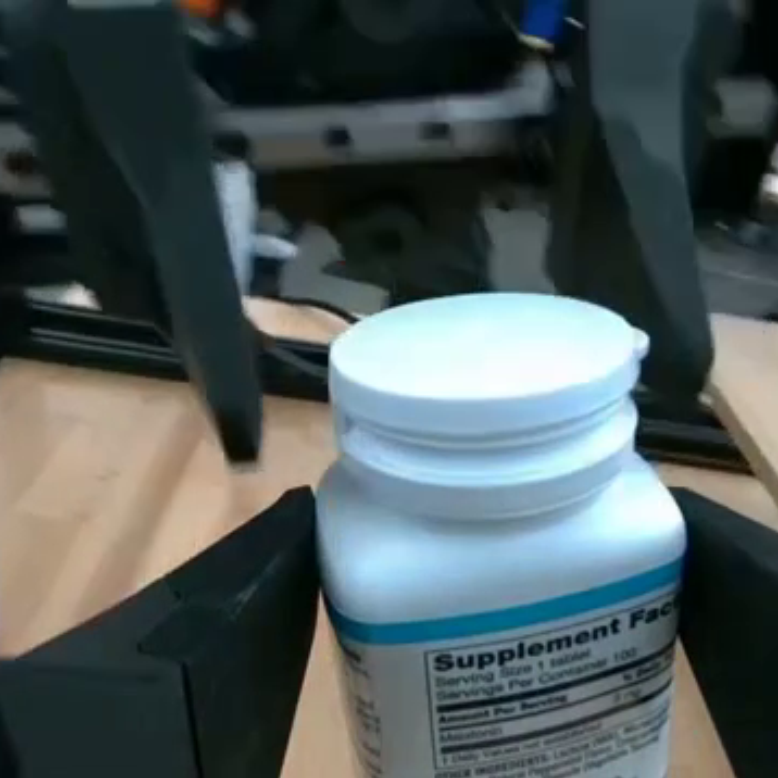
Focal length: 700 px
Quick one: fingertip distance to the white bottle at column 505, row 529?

Approx. 2.9 cm.

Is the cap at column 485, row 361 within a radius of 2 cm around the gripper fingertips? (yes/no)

No.

